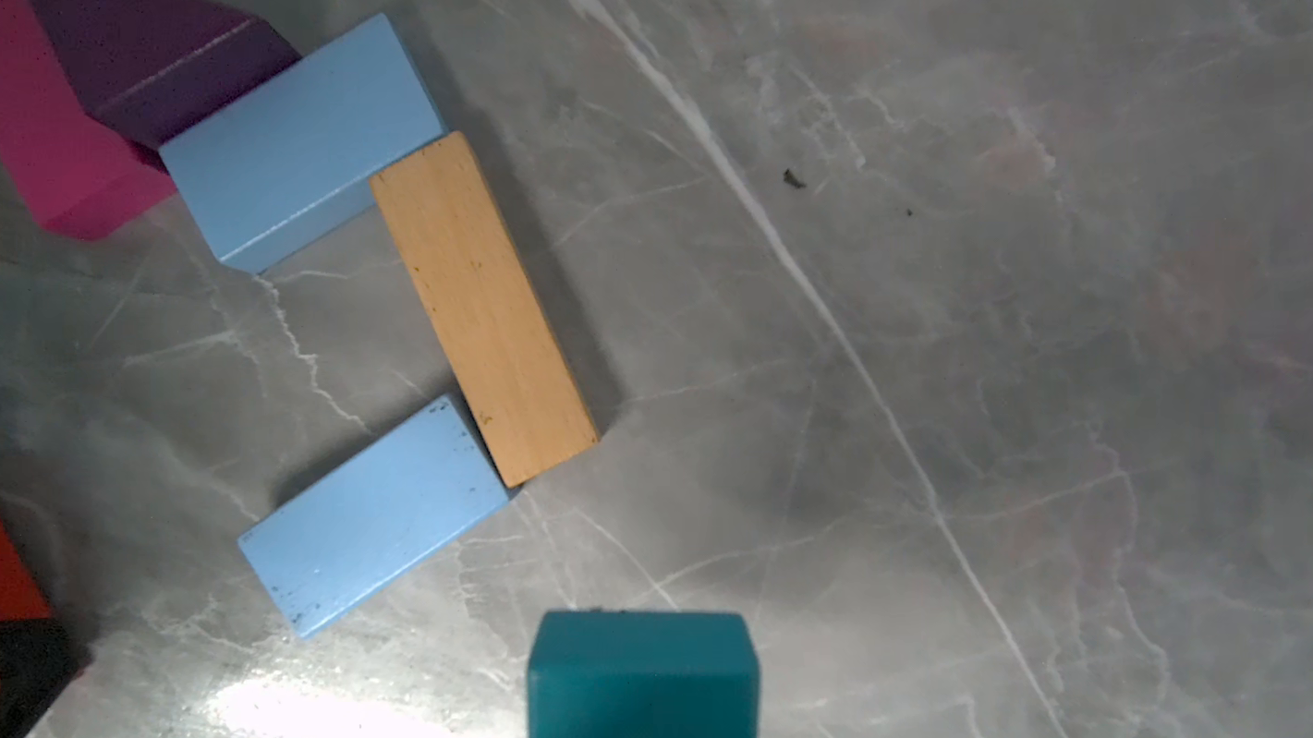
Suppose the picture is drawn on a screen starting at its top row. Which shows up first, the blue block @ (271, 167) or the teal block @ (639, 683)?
the blue block

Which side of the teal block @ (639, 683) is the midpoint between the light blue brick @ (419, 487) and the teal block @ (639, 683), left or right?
left

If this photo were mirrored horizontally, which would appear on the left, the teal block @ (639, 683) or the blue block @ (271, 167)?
the teal block

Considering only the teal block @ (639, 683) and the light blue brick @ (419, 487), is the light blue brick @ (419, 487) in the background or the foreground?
the background

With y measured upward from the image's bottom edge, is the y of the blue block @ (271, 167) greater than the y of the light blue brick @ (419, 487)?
yes

